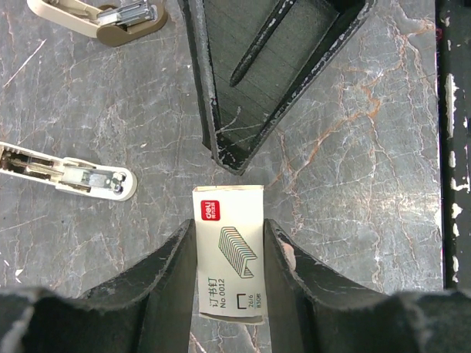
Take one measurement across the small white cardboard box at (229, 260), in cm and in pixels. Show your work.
Real span ≈ 6.0 cm
Opposite edges: (227, 186), (231, 321)
Span in the image = sqrt((231 - 227)^2 + (321 - 186)^2) = 135 px
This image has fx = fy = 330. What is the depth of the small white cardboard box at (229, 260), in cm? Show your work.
Distance = focal length * real span / span in the image = 330 * 6.0 / 135 = 14.7 cm
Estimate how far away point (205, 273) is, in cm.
14.0
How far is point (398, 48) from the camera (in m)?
0.242
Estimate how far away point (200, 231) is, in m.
0.138
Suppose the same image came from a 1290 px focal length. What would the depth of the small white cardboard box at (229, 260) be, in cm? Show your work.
Distance = focal length * real span / span in the image = 1290 * 6.0 / 135 = 57.3 cm
